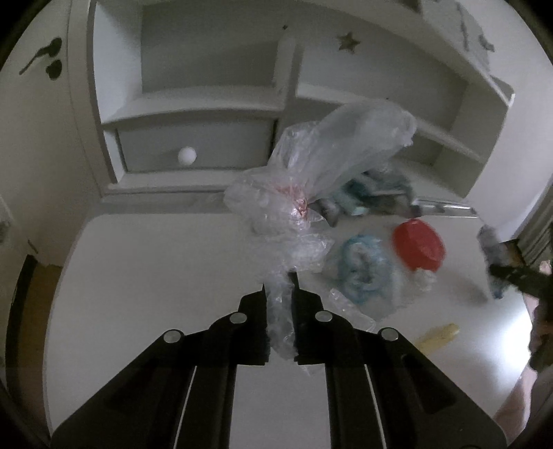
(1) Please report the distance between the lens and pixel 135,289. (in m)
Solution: approximately 0.165 meters
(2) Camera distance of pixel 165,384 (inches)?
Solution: approximately 1.8 inches
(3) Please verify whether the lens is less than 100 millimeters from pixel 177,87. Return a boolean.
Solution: false
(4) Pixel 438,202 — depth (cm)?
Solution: approximately 34.7 centimeters
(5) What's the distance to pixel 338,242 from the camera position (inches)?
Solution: approximately 9.4 inches
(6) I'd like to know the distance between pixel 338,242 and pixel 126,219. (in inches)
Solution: approximately 10.3 inches
